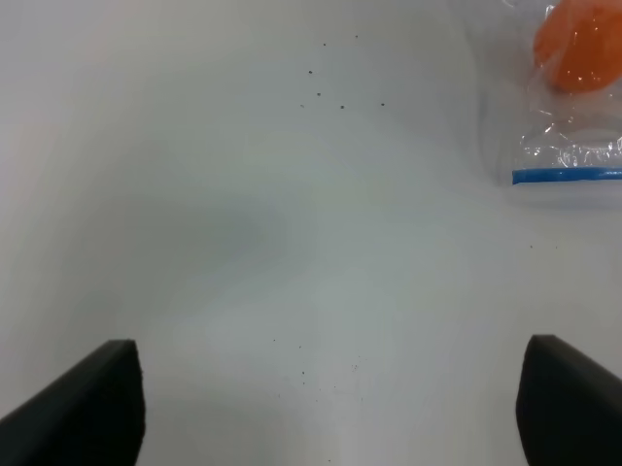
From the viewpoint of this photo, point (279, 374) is 37 centimetres away.
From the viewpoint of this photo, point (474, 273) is 41 centimetres away.
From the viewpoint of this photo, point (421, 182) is 46 centimetres away.
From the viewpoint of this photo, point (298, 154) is 47 centimetres away.
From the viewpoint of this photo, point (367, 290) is 40 centimetres away.
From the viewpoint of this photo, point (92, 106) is 49 centimetres away.
